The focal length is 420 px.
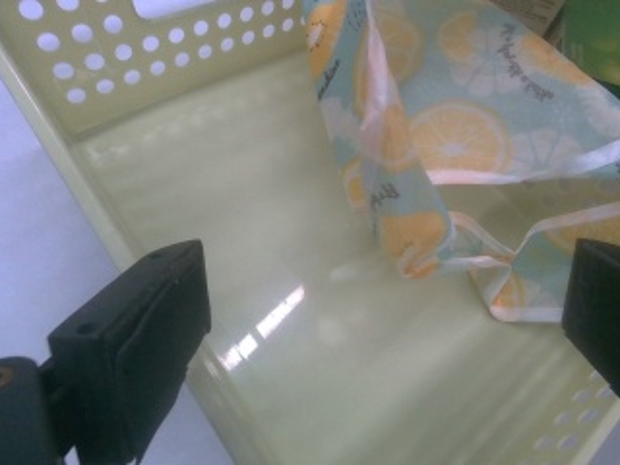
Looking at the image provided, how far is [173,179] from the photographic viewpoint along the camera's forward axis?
240 mm

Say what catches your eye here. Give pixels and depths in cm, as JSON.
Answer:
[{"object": "basket floor", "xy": [254, 241], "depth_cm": 22.5}]

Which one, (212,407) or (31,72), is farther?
(31,72)

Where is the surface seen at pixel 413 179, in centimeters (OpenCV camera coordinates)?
(3.9, -2.0, 15.6)

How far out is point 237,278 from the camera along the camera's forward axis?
21.4cm

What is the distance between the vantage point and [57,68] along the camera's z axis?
0.707ft

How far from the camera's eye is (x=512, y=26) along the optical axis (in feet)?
0.651

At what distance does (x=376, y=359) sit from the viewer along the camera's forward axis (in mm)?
201

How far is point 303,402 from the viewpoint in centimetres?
18.9

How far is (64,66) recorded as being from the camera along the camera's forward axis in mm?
218

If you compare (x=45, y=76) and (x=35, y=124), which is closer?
(x=35, y=124)

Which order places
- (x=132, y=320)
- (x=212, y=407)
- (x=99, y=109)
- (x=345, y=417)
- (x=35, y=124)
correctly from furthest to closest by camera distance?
1. (x=99, y=109)
2. (x=345, y=417)
3. (x=35, y=124)
4. (x=212, y=407)
5. (x=132, y=320)

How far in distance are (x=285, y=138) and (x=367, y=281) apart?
10.4 centimetres

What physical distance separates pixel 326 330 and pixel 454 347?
66 mm

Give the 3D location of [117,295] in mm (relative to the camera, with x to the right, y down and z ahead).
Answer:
(-32, 10, 72)

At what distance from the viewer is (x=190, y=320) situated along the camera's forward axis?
8.7 cm

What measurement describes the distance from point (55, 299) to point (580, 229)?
0.254m
